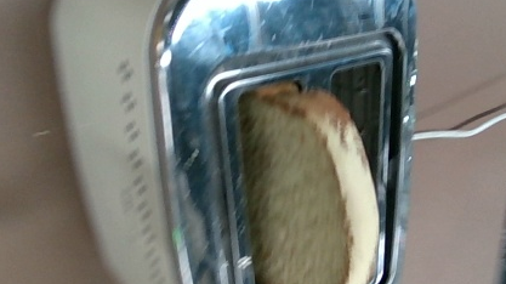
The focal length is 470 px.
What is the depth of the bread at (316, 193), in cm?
20.9
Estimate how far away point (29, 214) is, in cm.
33.0
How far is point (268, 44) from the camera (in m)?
0.188
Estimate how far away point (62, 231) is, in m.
0.348
